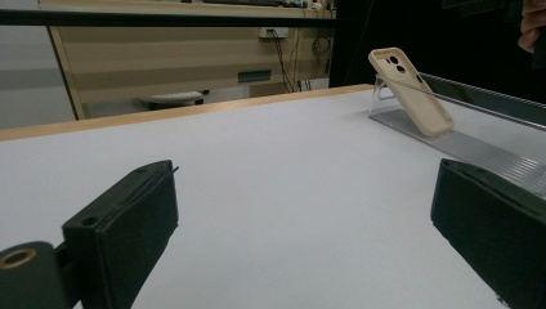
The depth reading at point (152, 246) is 8 cm.
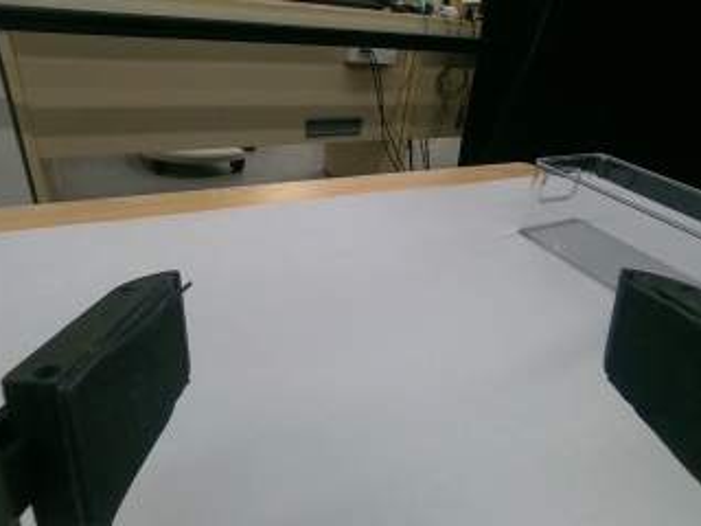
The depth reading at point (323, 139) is 162 cm.
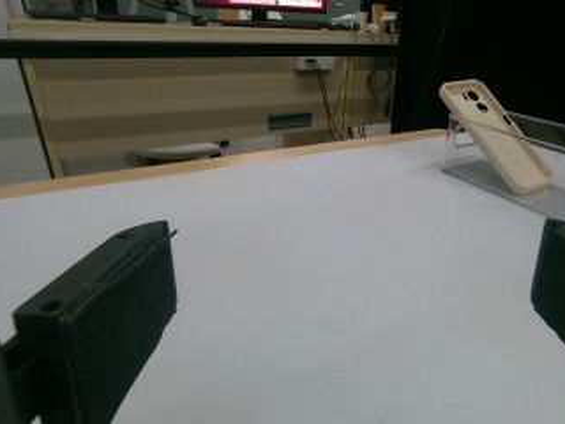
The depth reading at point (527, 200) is 40 cm.
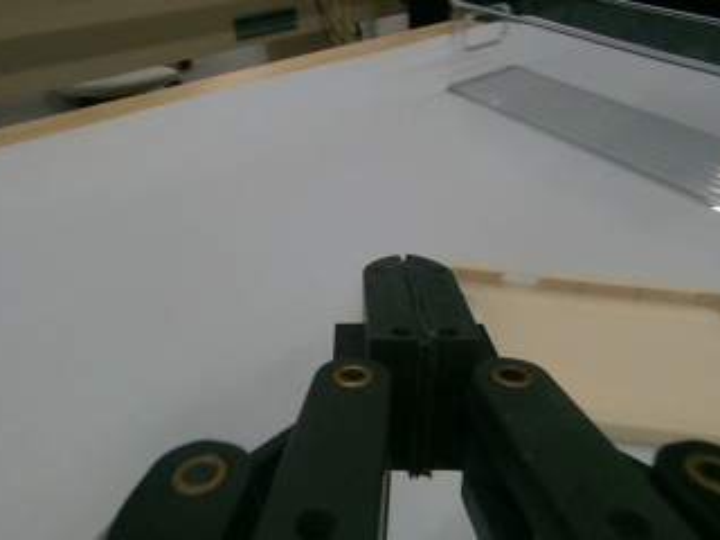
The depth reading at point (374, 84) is 45 cm.
